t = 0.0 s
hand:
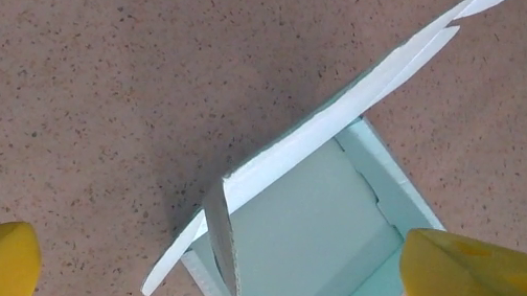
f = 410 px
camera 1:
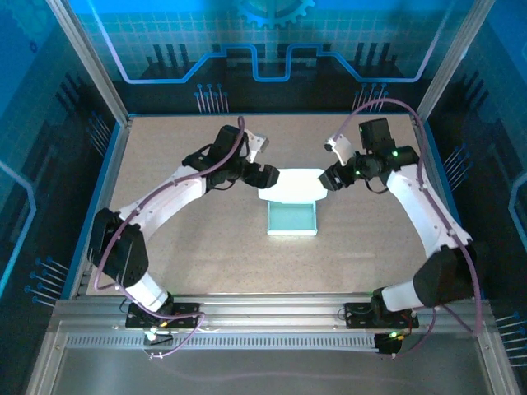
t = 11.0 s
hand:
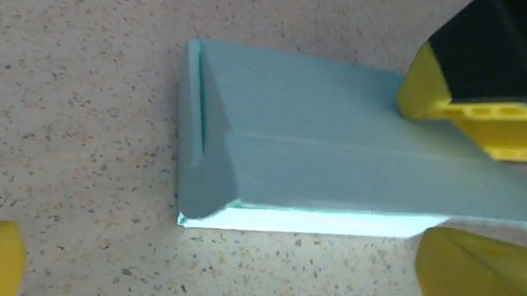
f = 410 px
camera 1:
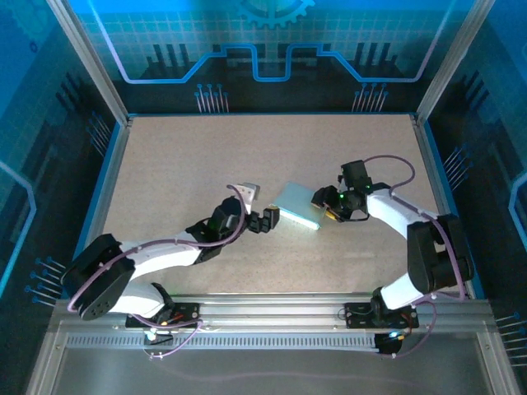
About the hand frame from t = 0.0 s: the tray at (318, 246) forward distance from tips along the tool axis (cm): 14.3
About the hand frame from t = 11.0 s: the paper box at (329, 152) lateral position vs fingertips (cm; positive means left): -4.7
